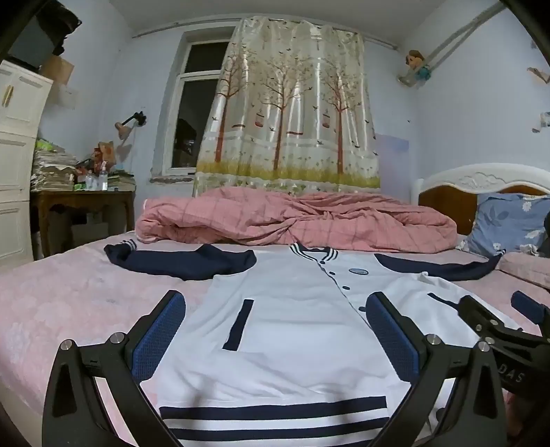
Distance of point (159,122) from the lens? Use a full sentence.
The distance from the camera to point (159,122) is 147.2 cm.
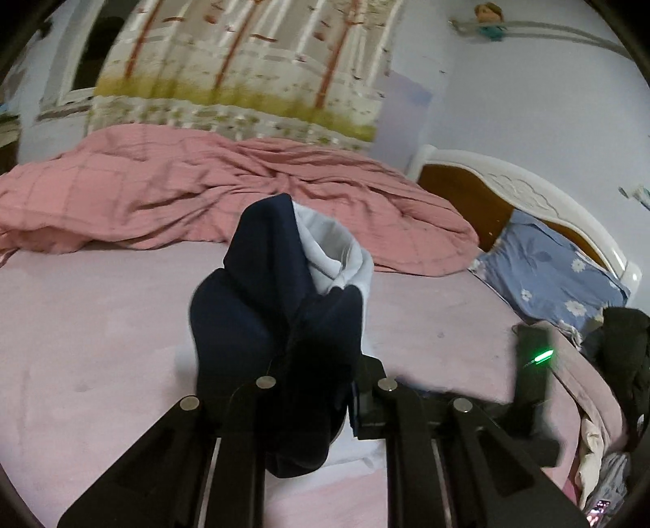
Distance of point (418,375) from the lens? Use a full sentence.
The distance from the camera to point (418,375) is 38.1 cm.
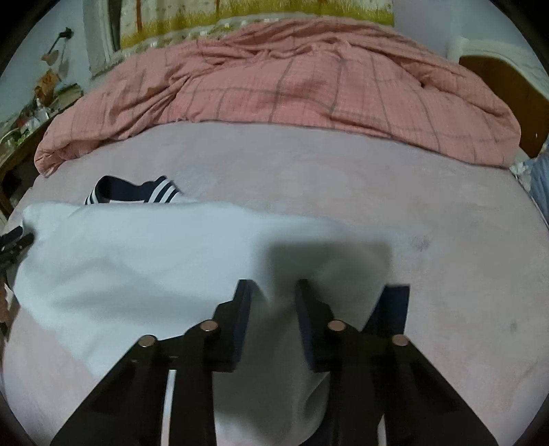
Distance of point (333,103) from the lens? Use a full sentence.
The distance from the camera to point (333,103) is 32.9 cm.
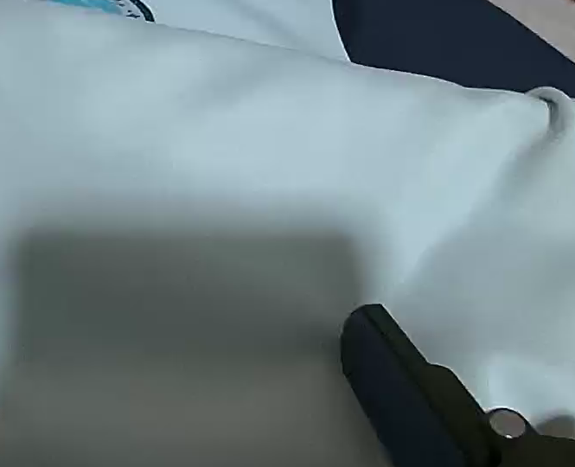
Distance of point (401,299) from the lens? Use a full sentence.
The distance from the camera to point (401,299) is 12.9 cm.
